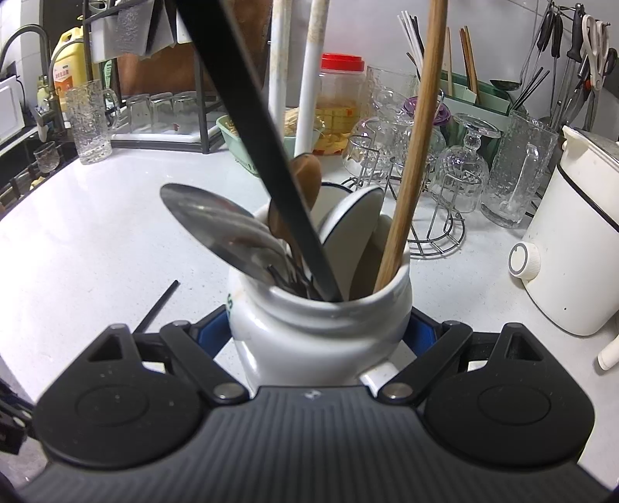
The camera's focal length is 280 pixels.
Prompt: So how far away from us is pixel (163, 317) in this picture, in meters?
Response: ~0.208 meters.

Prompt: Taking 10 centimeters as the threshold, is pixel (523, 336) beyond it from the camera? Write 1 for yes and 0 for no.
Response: 0

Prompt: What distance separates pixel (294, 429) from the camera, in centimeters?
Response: ~4.5 centimeters.

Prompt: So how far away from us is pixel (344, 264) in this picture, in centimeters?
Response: ~9.7 centimeters.

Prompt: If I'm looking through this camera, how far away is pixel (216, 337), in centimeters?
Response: ~9.9 centimeters.

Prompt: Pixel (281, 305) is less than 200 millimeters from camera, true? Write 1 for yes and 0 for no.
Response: 1

